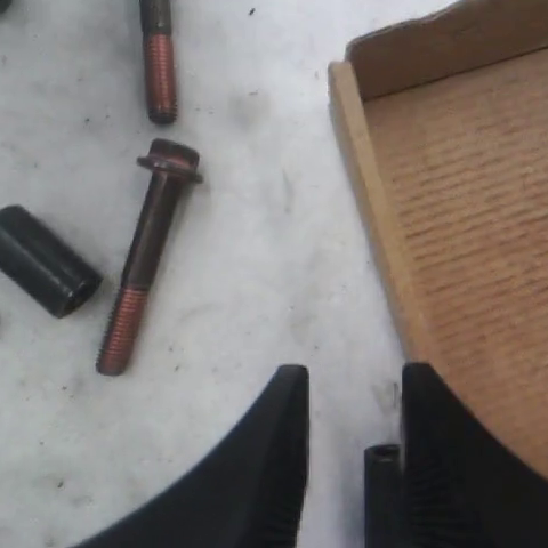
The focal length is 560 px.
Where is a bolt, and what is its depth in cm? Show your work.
Position in the image: (171, 162)
Edge pixels: (131, 360), (175, 143)
Span in the image = √((175 − 131)² + (360 − 143)²) = 221 px
Actual span ≈ 7.1 cm
Depth = focal length × actual span / span in the image = 560 × 7.1 / 221 = 18.0 cm
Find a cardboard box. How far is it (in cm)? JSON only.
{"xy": [532, 142], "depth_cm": 20.4}
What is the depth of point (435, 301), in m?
0.194
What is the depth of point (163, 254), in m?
0.184
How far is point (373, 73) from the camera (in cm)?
18.6
